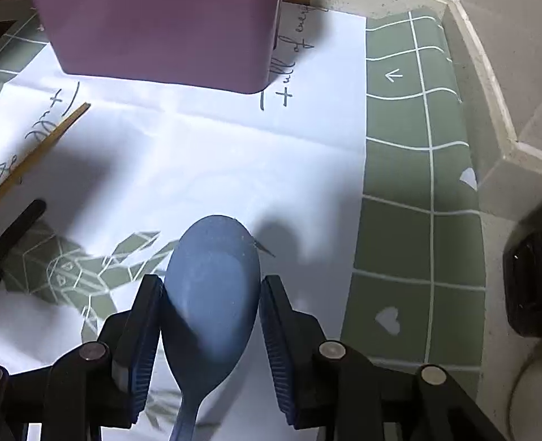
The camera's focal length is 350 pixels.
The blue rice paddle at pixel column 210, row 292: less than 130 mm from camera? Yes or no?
Yes
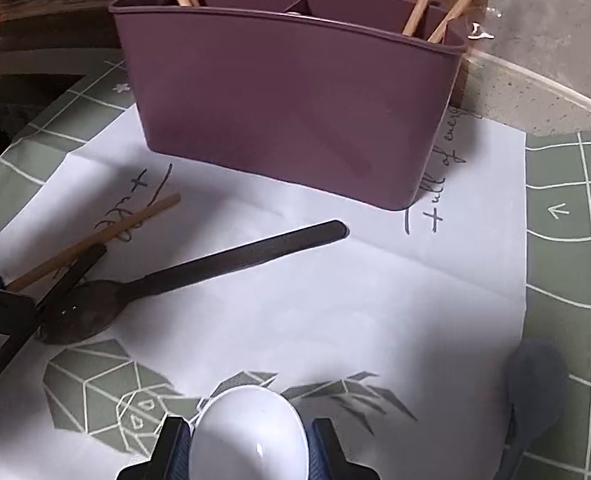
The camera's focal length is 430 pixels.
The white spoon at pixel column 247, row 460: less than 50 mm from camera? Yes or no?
No
